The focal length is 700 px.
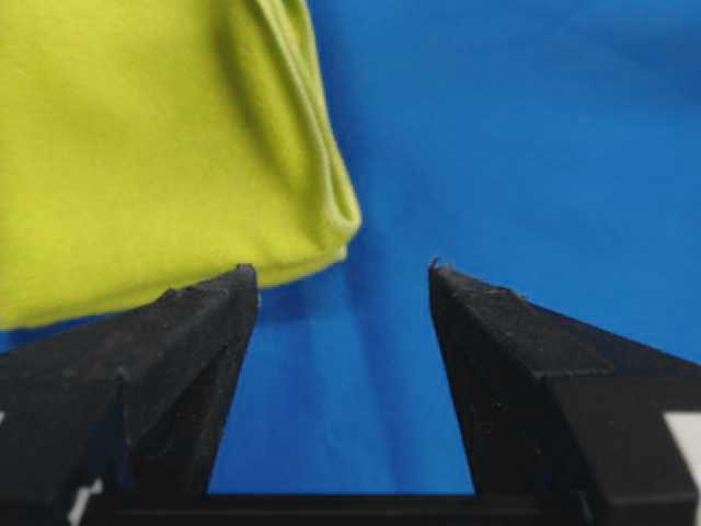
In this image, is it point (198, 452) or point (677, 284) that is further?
point (677, 284)

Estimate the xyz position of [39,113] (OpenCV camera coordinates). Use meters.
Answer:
(-0.118, -0.058, 0.275)

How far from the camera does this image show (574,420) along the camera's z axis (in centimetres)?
8.9

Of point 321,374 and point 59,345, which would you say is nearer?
point 59,345

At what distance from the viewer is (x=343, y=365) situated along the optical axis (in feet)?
0.884

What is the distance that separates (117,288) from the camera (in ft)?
0.851

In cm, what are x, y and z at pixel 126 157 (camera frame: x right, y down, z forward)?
(-8.3, -4.0, 27.3)

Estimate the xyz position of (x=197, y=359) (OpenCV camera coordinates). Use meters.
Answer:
(-0.025, 0.018, 0.124)

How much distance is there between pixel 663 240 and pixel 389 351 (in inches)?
4.68

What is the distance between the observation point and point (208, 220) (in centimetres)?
26.4

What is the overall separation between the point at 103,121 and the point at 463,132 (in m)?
0.146

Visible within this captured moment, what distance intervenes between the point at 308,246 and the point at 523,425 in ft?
0.509

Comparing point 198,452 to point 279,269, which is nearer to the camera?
point 198,452

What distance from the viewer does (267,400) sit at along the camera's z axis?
0.268 metres

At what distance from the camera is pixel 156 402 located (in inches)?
4.11

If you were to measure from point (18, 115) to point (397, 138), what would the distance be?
152 mm

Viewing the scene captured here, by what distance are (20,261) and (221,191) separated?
0.080 meters

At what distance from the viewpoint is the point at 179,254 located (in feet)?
0.856

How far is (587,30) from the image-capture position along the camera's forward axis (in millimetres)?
298

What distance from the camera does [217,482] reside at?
261mm

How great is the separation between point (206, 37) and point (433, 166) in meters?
0.105
